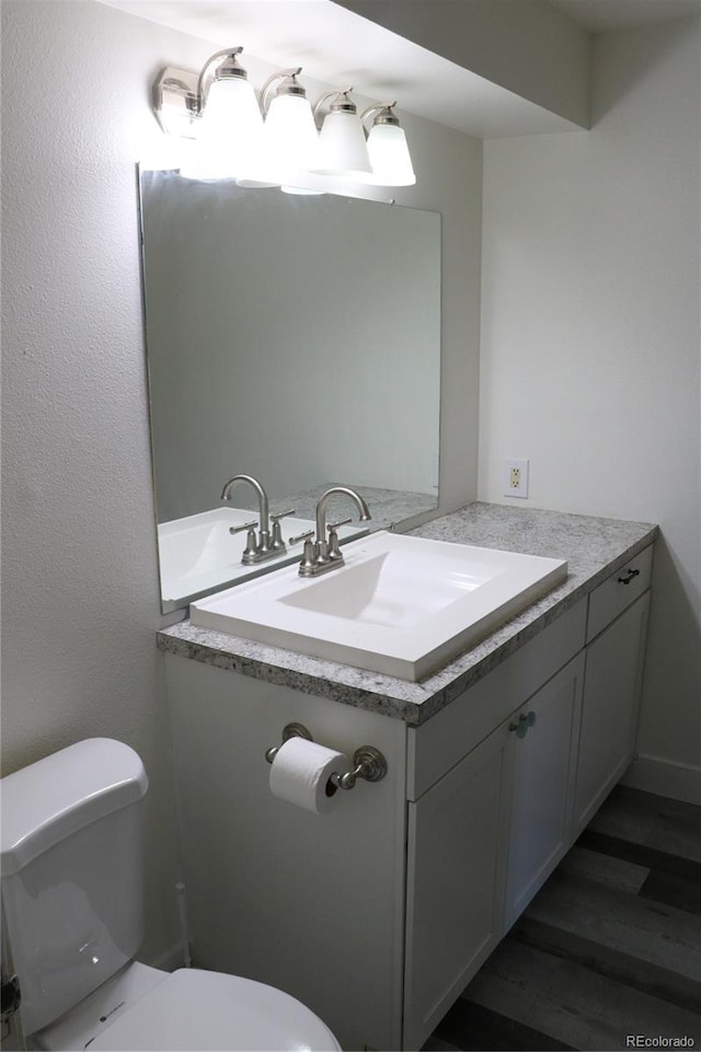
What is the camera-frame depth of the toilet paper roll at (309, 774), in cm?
143.3
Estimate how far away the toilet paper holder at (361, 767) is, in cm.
145.4
